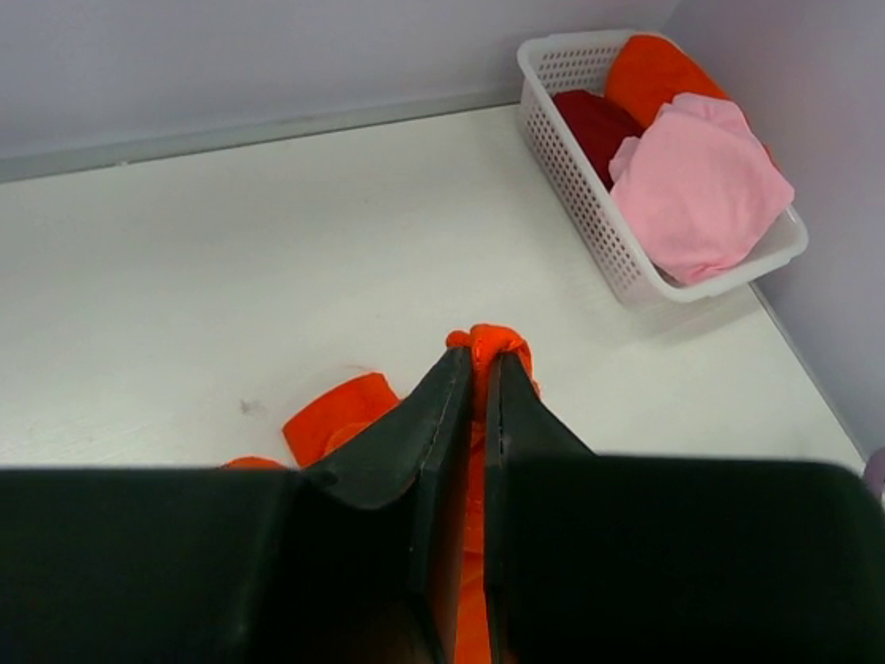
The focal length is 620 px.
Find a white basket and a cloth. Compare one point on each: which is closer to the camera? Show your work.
White basket: pixel (563, 61), depth ≈ 74.8 cm
Cloth: pixel (701, 191), depth ≈ 67.6 cm
Comparison: 67.6 < 74.8
Answer: cloth
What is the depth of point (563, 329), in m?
0.668
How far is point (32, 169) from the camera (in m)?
0.540
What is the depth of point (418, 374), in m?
0.584
